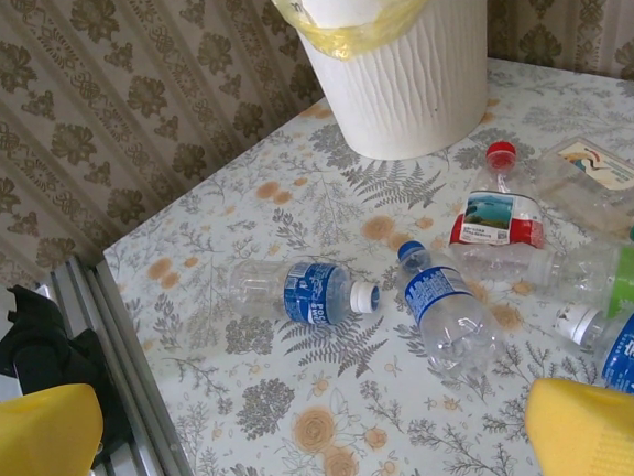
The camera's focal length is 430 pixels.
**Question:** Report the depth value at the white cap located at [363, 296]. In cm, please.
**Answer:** about 41.8 centimetres

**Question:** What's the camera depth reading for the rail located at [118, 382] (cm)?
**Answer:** about 51.0 centimetres

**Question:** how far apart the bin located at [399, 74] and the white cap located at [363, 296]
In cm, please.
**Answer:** about 27.1 centimetres

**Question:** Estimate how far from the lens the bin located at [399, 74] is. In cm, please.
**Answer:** about 50.9 centimetres

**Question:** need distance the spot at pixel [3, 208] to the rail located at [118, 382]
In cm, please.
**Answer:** about 36.3 centimetres

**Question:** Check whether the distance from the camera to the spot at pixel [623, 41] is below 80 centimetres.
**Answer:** yes

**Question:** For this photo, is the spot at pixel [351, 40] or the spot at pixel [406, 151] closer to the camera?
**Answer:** the spot at pixel [351, 40]

